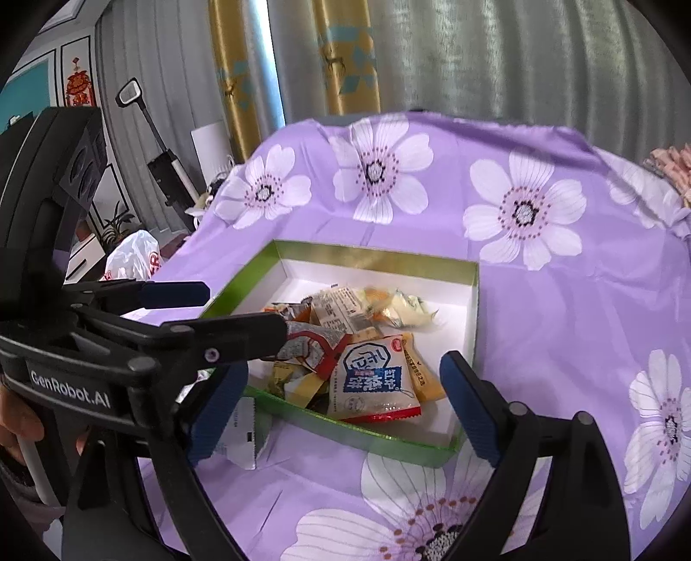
[request] Which sits further from the lens, the surface at (357, 314) or the surface at (354, 105)?
[reply] the surface at (354, 105)
[request] Which sits further from the lens, the surface at (224, 488) or the surface at (150, 130)?
[reply] the surface at (150, 130)
[request] Which sits further from the lens, the surface at (328, 402) or the surface at (530, 316)?
[reply] the surface at (530, 316)
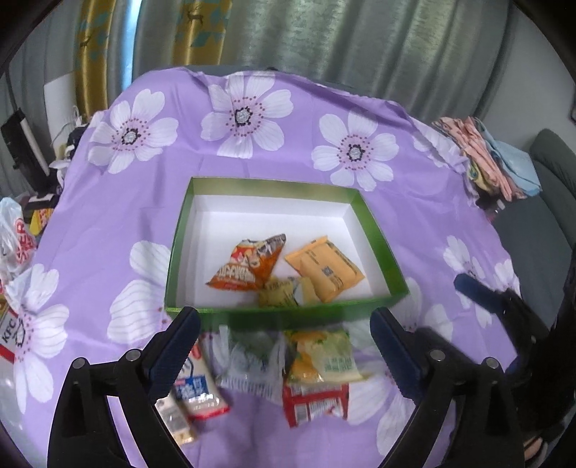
[request] Which sits further from the lens, the surface at (260, 352) or the surface at (447, 183)?
[reply] the surface at (447, 183)
[request] Which sits further from the lens, the surface at (305, 67) or the surface at (303, 126)?
[reply] the surface at (305, 67)
